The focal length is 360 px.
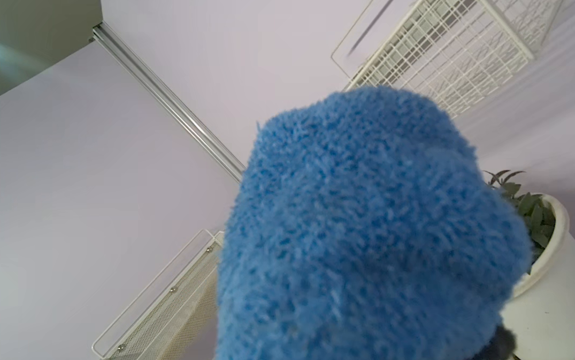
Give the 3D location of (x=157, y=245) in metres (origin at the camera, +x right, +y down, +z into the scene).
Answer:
(-0.293, 0.140, 0.822)

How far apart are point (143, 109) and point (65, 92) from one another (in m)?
0.164

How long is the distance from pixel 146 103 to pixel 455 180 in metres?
0.963

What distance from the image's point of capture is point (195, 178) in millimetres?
912

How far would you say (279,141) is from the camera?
0.078 meters

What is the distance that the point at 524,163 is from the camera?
1.540ft

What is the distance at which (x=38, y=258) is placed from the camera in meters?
0.730

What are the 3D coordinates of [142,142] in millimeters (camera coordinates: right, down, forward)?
(-348, -80, 893)

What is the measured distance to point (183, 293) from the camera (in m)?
0.778

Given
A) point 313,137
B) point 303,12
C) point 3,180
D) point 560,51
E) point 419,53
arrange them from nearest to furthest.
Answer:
point 313,137, point 560,51, point 419,53, point 303,12, point 3,180

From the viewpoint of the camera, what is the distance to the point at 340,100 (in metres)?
0.080

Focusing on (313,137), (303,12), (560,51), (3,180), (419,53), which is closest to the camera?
(313,137)

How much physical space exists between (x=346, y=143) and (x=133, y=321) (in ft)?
2.638

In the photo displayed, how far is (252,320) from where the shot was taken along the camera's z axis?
0.187 ft

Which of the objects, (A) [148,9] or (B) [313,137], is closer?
(B) [313,137]

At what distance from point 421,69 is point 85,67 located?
2.631 feet

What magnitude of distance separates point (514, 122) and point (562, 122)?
51 millimetres

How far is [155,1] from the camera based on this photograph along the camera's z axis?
2.430 ft

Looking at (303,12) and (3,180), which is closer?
(303,12)

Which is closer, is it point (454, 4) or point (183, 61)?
point (454, 4)

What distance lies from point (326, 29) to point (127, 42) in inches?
23.40

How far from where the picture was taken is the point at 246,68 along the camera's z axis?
0.693 m

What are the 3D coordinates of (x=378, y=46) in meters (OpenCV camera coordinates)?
(0.124, -0.165, 0.491)
